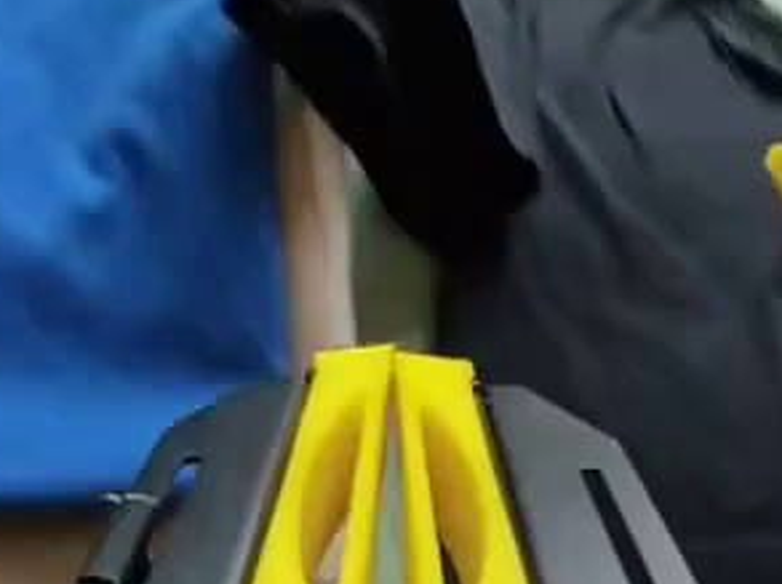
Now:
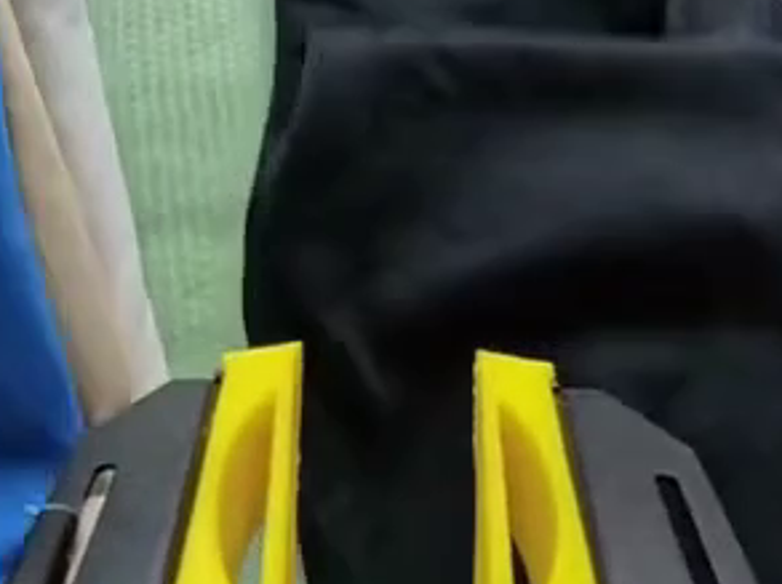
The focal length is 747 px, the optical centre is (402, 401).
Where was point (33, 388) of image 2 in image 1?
[260, 322]
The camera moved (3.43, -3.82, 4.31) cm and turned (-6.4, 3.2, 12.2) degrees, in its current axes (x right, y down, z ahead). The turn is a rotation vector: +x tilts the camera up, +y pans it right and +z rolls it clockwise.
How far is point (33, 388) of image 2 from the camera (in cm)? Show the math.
In image 1: (260, 322)
Lens distortion: too large to triangulate
Estimated depth ≈ 19.7 cm
